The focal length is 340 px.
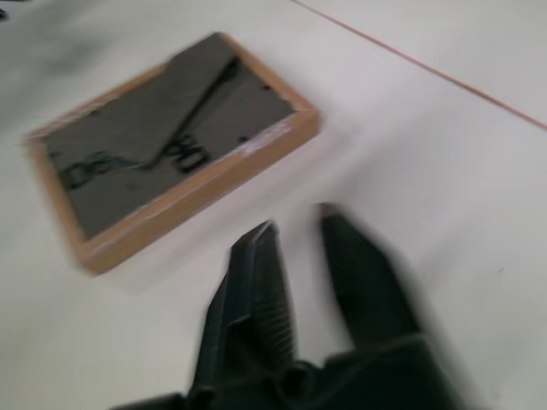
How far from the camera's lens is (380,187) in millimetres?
187

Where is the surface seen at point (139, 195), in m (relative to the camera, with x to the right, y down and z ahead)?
(-0.071, -0.005, 0.184)

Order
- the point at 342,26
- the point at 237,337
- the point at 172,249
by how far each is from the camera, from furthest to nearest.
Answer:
the point at 342,26, the point at 172,249, the point at 237,337

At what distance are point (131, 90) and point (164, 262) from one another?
124mm

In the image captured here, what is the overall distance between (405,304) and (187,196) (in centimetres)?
14.0

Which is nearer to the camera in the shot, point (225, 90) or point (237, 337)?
point (237, 337)

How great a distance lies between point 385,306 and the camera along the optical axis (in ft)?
0.21

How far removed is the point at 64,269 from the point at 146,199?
5.5 cm

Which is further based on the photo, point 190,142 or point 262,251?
point 190,142

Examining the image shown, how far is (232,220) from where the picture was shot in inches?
7.60

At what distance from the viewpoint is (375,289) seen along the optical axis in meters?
0.07

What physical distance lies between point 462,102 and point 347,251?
0.18 meters

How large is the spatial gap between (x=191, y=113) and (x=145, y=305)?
11.5 centimetres

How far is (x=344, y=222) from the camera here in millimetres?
85

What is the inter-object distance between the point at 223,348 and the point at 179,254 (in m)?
0.13

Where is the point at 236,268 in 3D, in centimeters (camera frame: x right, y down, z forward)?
(-0.8, 1.5, 7.9)

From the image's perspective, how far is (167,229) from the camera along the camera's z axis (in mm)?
189

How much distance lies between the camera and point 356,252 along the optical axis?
76mm

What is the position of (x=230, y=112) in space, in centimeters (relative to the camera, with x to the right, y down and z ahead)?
(-2.4, -5.6, 20.5)

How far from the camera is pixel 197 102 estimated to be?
21.0cm

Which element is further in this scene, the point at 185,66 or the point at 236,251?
the point at 185,66

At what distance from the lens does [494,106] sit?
200 mm

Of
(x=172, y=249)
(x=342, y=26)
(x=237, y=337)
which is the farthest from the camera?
(x=342, y=26)
